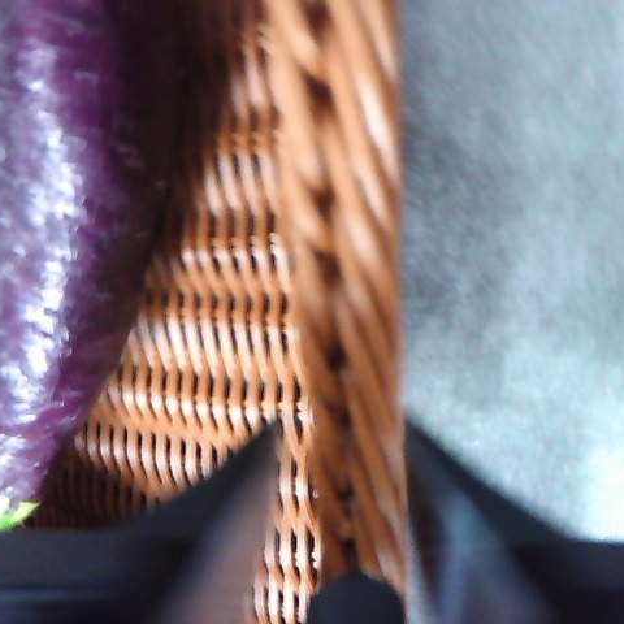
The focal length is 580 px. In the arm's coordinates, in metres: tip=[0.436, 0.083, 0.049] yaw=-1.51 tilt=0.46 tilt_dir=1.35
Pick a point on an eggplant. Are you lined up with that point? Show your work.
Eggplant: pixel (65, 83)
Spot straight below the gripper: (353, 450)
Error right in the image ≈ -0.051 m
Error up in the image ≈ 0.072 m
Image right, in the arm's axes = (cos(yaw), sin(yaw)) = (cos(-1.51), sin(-1.51)) = (0.061, -0.998)
Image up, in the arm's axes = (-sin(yaw), cos(yaw)) = (0.998, 0.061)
Move = error right × image right + error up × image up = -0.051 × (0.061, -0.998) + 0.072 × (0.998, 0.061) = (0.069, 0.055) m
Target = tip + move = (0.436, 0.083) + (0.069, 0.055) = (0.505, 0.138) m
Distance to move = √(0.069² + 0.055²) = 0.088 m
Lined up (within 0.02 m)? 0.088 ≥ 0.02, so no
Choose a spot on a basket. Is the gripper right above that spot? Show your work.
Basket: pixel (267, 324)
Spot straight below the gripper: (353, 450)
Error right in the image ≈ -0.036 m
Error up in the image ≈ 0.017 m
Image right, in the arm's axes = (cos(yaw), sin(yaw)) = (cos(-1.51), sin(-1.51)) = (0.061, -0.998)
Image up, in the arm's axes = (-sin(yaw), cos(yaw)) = (0.998, 0.061)
Move = error right × image right + error up × image up = -0.036 × (0.061, -0.998) + 0.017 × (0.998, 0.061) = (0.015, 0.037) m
Target = tip + move = (0.436, 0.083) + (0.015, 0.037) = (0.451, 0.120) m
Distance to move = √(0.015² + 0.037²) = 0.040 m
Lined up (within 0.02 m)? 0.040 ≥ 0.02, so no
